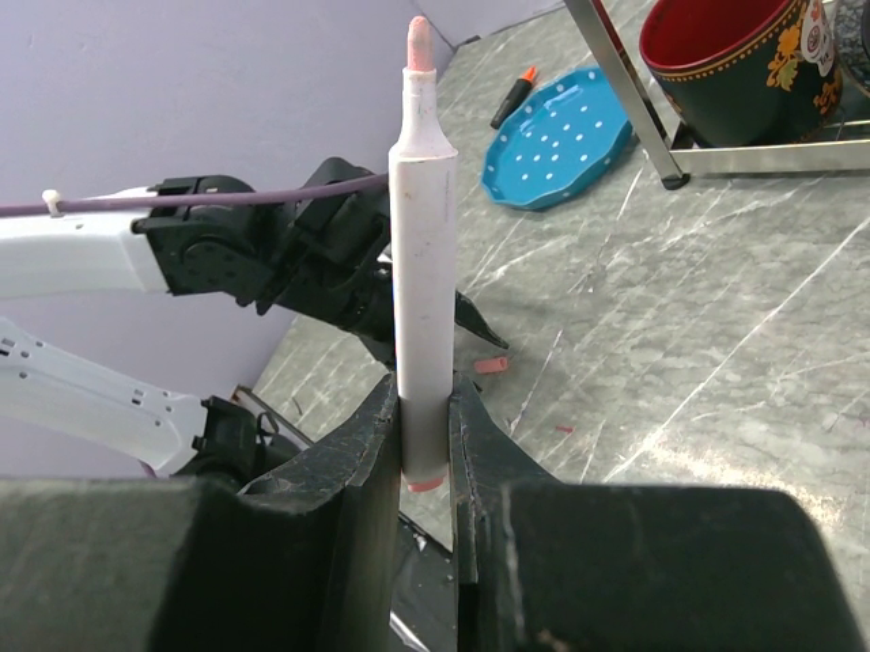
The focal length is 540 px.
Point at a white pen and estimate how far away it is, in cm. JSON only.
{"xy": [424, 155], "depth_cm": 9.6}
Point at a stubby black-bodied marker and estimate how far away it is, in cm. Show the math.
Location: (524, 84)
Edges: (495, 127), (535, 69)
Span in pixels = √((535 - 495)² + (127 - 69)²) = 70 px
Real span ≈ 9.9 cm
Depth = focal length · real span / span in pixels = 540 · 9.9 / 70 = 76.4 cm
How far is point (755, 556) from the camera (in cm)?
3.2
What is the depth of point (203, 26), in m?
0.74
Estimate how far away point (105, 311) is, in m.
0.72
